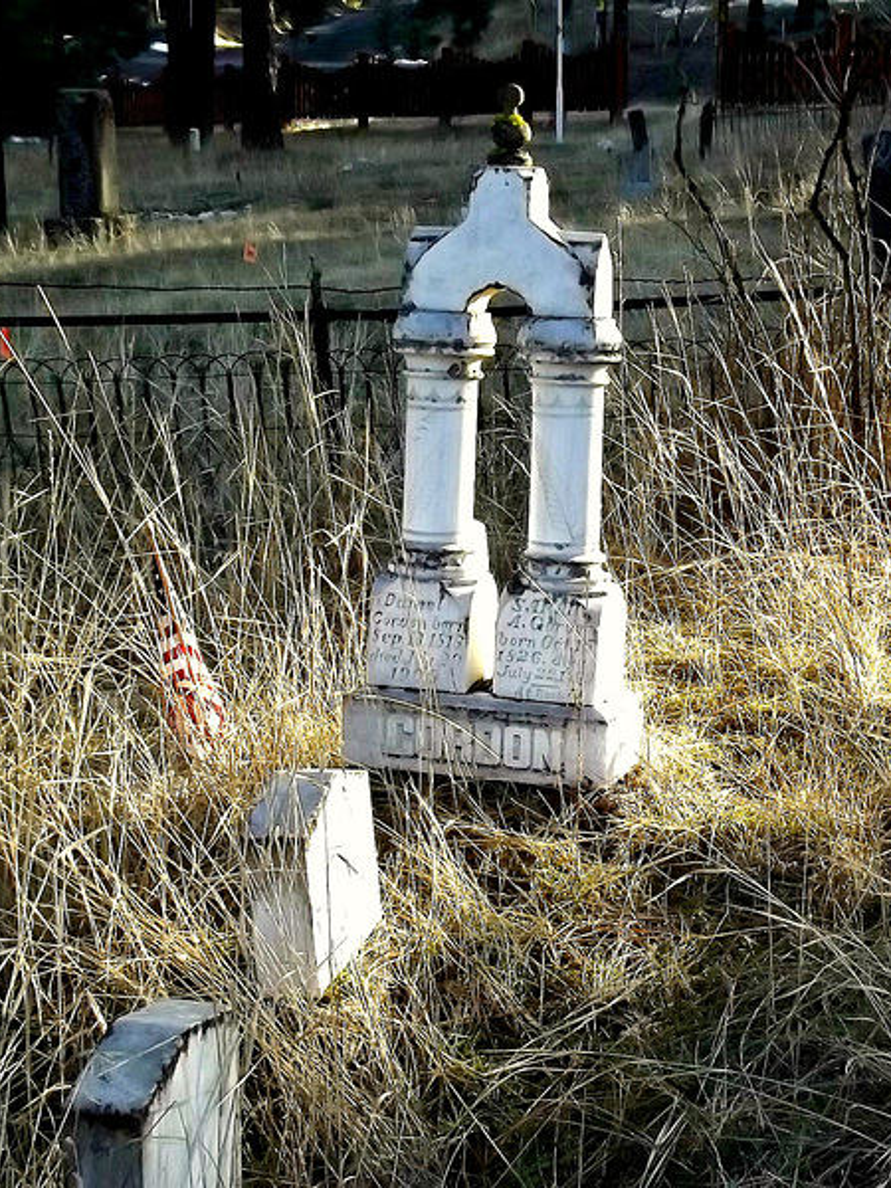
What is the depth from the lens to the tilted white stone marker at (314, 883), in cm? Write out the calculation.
Edges: (299, 771), (318, 997)
Real span across the line of sight ~ 38.3 cm
Span in the image = sqrt((318 - 299)**2 + (997 - 771)**2) = 227 px
Focal length ~ 1650 px
Distance = focal length * real span / span in the image = 1650 * 38.3 / 227 = 278.4 cm
